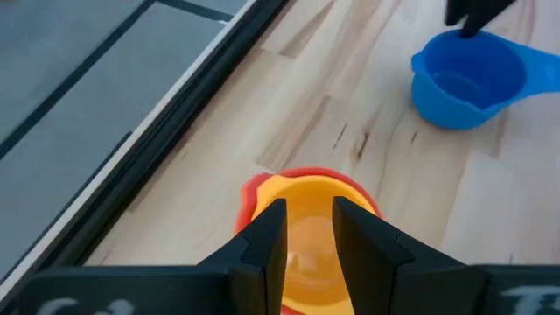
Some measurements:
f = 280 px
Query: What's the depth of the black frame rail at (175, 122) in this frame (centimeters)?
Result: I'd estimate 24.5 centimeters.
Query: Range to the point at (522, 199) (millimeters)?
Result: The depth is 216 millimeters.
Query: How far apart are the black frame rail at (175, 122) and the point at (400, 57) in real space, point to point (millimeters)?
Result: Roughly 230 millimeters.
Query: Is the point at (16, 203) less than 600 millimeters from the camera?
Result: no
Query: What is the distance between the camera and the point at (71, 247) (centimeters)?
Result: Estimated at 20.4 centimeters.
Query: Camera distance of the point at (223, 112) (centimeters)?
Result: Close to 26.8 centimeters.
